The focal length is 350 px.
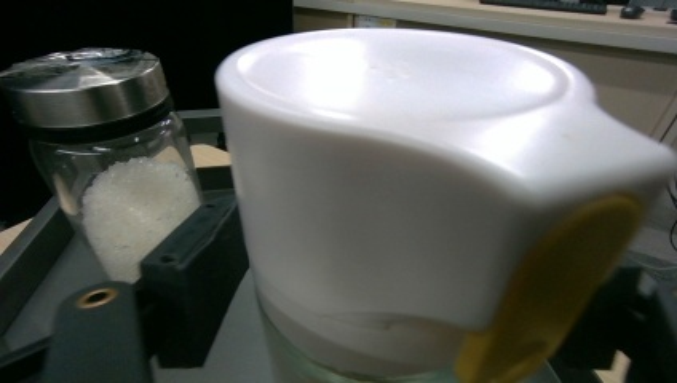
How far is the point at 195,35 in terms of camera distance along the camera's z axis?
0.709 metres

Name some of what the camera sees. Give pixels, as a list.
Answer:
- white cap (399,160)
- metal lid (90,93)

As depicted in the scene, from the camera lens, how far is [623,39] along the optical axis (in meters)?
1.062

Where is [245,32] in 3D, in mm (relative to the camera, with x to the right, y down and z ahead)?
(-212, -362, 789)

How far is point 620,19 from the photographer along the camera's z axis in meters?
1.144

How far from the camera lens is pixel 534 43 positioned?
120.1cm

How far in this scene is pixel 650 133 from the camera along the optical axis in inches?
44.33

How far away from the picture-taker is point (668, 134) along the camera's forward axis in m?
1.105

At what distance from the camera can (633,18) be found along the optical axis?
1.162 meters

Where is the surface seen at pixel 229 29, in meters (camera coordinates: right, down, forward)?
(-0.238, -0.355, 0.757)

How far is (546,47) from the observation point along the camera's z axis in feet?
3.896
